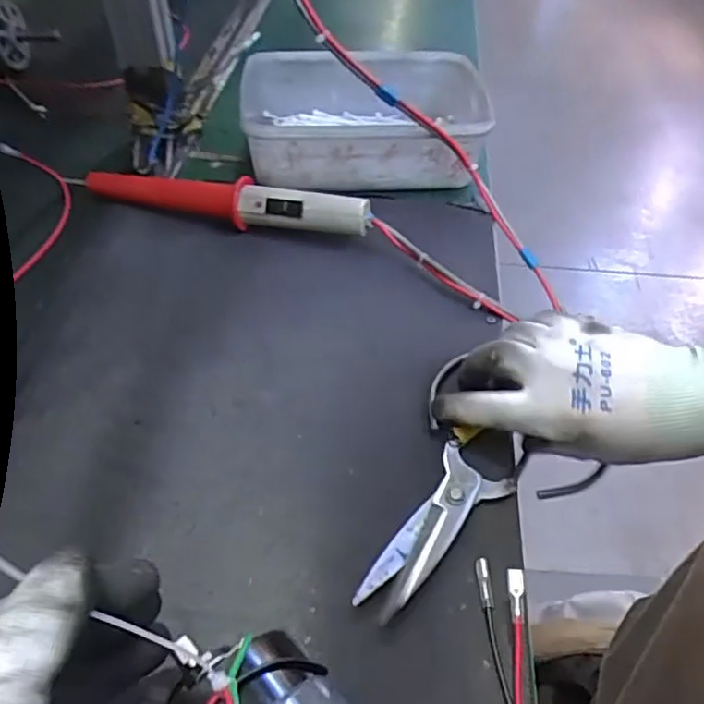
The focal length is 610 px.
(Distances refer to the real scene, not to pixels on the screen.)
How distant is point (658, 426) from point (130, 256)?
404 millimetres

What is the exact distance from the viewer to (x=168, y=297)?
0.473 m

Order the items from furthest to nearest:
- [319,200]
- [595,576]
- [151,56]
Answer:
1. [595,576]
2. [151,56]
3. [319,200]

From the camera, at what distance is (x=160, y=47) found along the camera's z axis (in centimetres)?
53.9

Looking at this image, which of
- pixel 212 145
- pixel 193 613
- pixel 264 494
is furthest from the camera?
pixel 212 145

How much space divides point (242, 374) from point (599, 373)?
0.227 metres

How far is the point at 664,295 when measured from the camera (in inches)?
61.88

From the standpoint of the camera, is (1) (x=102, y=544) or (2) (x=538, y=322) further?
(2) (x=538, y=322)

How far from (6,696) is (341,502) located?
216 mm

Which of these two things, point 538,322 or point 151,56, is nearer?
point 538,322

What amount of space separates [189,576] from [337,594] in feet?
0.259

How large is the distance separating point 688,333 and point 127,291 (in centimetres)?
143.5

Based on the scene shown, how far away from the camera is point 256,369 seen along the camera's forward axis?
425 millimetres

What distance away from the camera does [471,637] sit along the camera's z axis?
30.9 cm

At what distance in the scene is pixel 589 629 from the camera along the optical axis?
0.381 meters

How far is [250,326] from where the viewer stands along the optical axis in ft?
1.486

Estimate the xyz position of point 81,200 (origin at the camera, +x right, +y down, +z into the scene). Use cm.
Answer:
(-24.0, -13.4, 54.4)

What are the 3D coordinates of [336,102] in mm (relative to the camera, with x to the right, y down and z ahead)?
(-16, -267, 655)

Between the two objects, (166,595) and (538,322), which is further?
(538,322)

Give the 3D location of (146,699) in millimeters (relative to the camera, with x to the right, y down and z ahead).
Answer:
(-83, 141, 248)

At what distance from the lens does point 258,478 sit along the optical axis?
14.53 inches

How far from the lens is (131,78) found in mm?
560

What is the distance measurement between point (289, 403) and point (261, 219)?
179 millimetres
